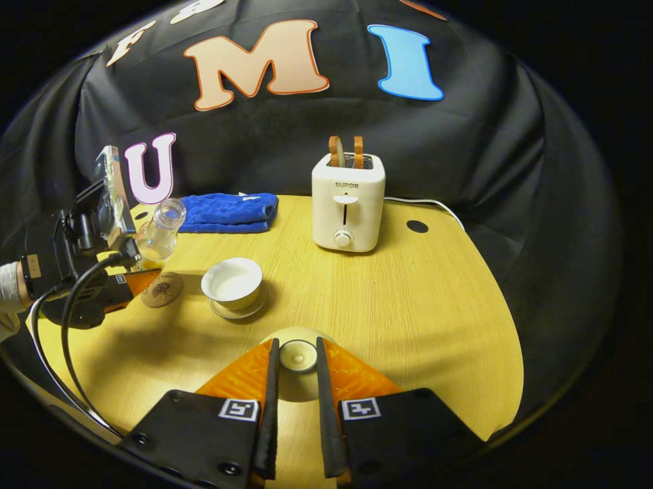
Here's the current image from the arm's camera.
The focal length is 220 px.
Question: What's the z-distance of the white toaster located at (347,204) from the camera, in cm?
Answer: The camera is 34.8 cm from the white toaster located at (347,204).

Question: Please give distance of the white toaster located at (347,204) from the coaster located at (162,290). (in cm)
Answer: About 37.0 cm, straight-line.

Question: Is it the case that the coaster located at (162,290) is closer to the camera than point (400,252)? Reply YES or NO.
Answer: YES

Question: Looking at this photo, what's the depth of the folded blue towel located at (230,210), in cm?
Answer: It's 50.1 cm away.

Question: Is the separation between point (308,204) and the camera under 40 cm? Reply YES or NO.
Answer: NO

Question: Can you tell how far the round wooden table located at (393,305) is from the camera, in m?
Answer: Roughly 0.308 m from the viewpoint.

